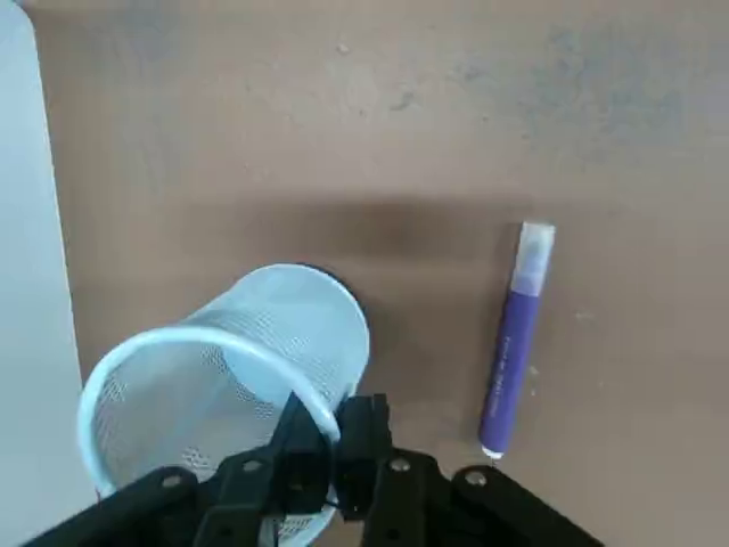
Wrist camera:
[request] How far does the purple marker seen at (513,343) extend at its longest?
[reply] 13.2 cm
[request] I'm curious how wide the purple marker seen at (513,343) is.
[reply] 1.7 cm
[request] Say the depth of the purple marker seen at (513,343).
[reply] 23.0 cm
